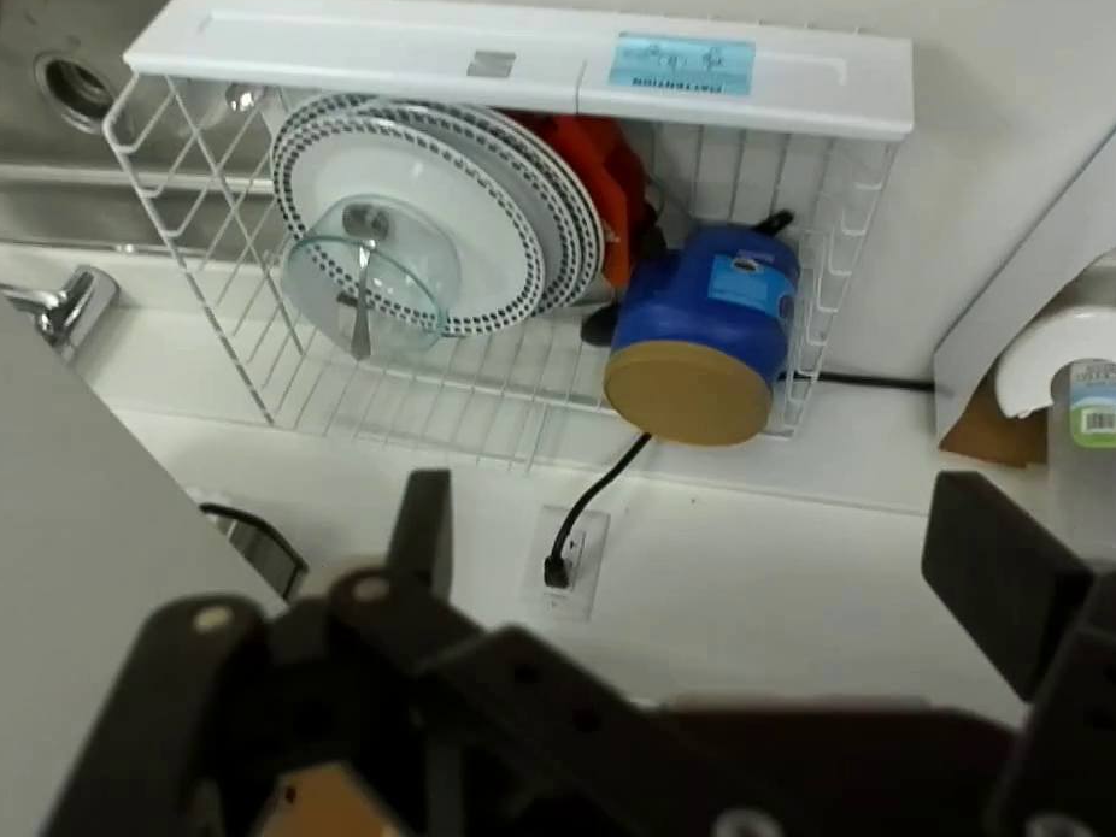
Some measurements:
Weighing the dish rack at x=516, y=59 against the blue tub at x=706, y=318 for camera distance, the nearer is the dish rack.
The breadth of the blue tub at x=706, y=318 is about 6 inches.
